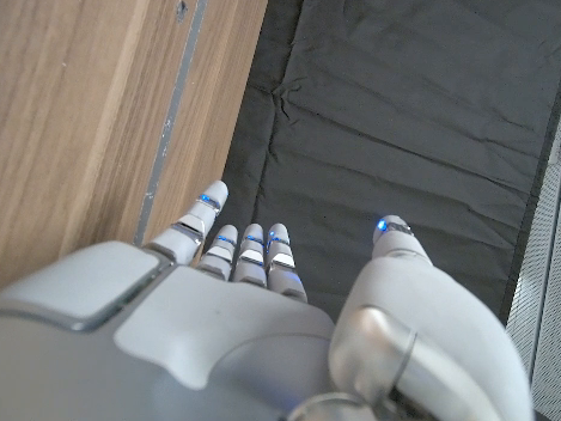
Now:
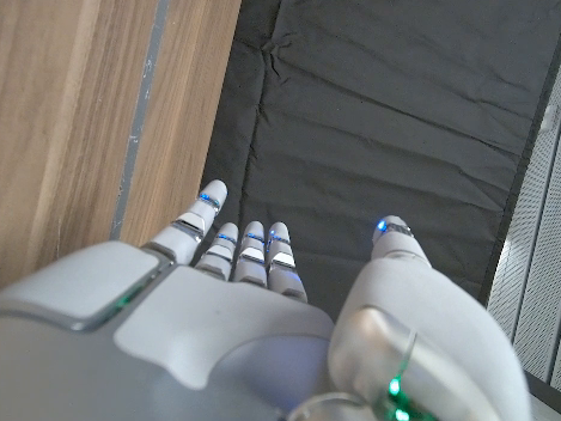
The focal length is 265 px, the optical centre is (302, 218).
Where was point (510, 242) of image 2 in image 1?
[522, 279]
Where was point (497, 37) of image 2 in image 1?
[499, 81]
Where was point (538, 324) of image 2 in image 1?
[557, 366]
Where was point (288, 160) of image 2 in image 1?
[296, 198]
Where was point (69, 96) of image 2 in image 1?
[92, 168]
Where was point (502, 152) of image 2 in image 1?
[510, 190]
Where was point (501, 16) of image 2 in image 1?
[502, 61]
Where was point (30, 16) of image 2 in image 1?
[62, 103]
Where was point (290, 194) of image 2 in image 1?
[297, 231]
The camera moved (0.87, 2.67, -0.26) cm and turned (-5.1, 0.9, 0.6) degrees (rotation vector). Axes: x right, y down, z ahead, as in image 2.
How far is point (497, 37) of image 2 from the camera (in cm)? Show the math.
In image 1: (499, 81)
Lens distortion: small, but non-square pixels can throw off triangulation
Estimated depth ≈ 71.5 cm
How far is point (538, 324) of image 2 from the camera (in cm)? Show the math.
In image 1: (557, 366)
Lens distortion: small, but non-square pixels can throw off triangulation
Estimated depth ≈ 128.6 cm
